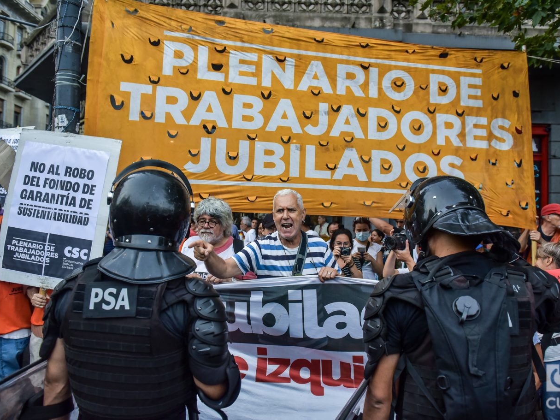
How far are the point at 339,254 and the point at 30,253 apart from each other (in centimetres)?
247

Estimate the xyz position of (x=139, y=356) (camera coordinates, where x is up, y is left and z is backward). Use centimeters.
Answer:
(-61, 58, -179)

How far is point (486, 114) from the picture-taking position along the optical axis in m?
4.59

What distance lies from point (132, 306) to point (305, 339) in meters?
1.81

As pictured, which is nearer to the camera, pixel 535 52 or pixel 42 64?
pixel 535 52

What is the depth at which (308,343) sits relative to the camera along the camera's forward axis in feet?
10.8

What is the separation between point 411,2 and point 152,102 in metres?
4.66

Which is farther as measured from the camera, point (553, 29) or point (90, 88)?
point (553, 29)

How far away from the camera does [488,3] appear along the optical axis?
5.87m

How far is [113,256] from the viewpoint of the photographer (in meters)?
1.91

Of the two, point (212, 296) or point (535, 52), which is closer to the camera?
point (212, 296)

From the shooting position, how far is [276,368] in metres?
3.28

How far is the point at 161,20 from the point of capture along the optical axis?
417cm

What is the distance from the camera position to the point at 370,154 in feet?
14.4

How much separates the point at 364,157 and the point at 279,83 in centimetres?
116

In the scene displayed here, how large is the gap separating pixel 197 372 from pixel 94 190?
210 centimetres

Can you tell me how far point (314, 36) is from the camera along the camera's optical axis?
14.7ft

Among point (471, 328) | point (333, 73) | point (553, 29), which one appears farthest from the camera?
point (553, 29)

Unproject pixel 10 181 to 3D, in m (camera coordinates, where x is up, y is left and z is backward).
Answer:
(0.22, 2.11, -3.41)

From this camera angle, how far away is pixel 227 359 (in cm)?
190

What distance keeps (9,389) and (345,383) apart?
2.19 m

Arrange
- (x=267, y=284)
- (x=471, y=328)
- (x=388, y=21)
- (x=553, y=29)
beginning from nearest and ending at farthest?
(x=471, y=328) < (x=267, y=284) < (x=553, y=29) < (x=388, y=21)

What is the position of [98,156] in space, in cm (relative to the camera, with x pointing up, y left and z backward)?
(43, 144, -344)
